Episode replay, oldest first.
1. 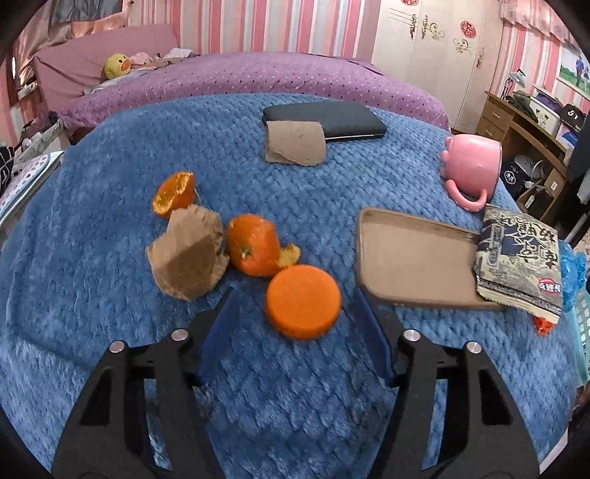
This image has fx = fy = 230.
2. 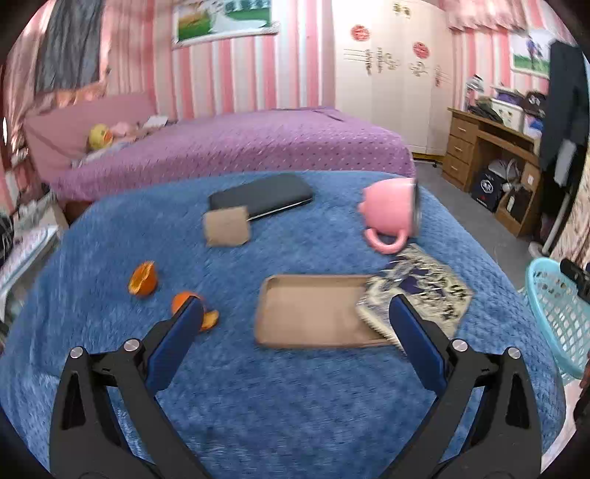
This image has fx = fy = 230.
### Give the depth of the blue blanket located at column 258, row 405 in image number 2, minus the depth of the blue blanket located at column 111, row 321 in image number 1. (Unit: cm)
2.9 centimetres.

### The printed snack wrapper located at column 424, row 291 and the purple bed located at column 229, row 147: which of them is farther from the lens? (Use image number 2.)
The purple bed.

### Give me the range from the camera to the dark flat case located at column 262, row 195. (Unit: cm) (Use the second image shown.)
34.1 centimetres.

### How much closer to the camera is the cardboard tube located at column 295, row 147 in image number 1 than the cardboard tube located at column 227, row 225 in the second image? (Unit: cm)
6.9 centimetres.

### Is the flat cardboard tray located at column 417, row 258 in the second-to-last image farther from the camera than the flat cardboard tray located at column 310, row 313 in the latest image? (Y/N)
N.

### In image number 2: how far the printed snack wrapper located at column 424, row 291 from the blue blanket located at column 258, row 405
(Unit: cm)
17.1 centimetres.

